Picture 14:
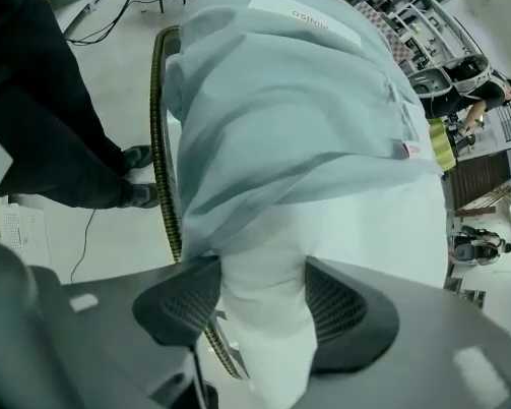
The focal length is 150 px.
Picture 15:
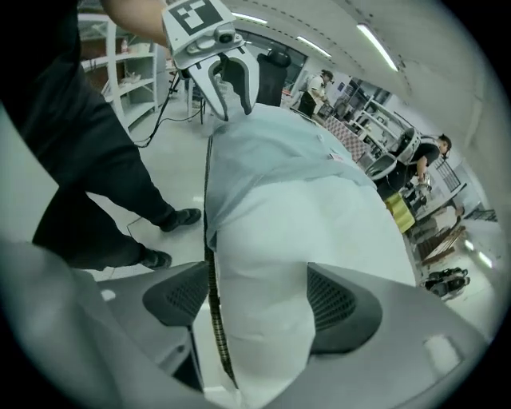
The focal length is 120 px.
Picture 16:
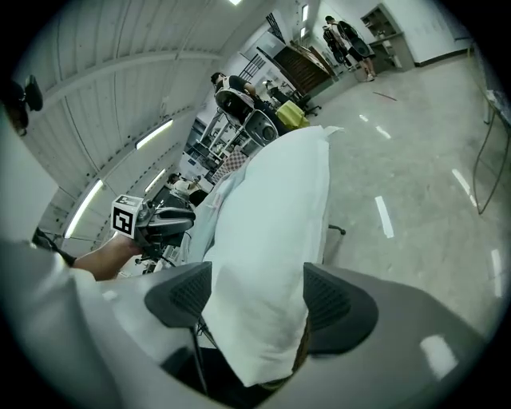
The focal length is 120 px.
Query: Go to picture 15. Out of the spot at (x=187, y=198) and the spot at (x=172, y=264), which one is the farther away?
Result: the spot at (x=187, y=198)
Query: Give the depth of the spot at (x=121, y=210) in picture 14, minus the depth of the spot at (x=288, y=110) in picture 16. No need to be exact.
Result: -772 millimeters
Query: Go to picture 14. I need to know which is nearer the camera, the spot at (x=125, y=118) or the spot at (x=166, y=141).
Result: the spot at (x=166, y=141)
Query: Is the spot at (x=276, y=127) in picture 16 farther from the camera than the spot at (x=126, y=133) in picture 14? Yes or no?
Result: yes
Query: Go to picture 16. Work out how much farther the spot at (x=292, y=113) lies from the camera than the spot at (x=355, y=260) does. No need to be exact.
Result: 911 millimeters
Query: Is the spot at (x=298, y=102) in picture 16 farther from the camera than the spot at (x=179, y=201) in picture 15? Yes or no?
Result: yes
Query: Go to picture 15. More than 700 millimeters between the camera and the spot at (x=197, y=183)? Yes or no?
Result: yes
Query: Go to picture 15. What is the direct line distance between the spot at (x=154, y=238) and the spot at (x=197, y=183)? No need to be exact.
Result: 558 millimeters
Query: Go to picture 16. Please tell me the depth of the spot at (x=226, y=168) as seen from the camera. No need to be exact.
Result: 2500 millimeters
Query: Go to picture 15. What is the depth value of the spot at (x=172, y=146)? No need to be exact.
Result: 1150 millimeters
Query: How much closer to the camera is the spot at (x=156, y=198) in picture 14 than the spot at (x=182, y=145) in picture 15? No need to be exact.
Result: 485 millimeters
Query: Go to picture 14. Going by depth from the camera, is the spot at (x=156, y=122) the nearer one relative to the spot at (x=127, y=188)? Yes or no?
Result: yes
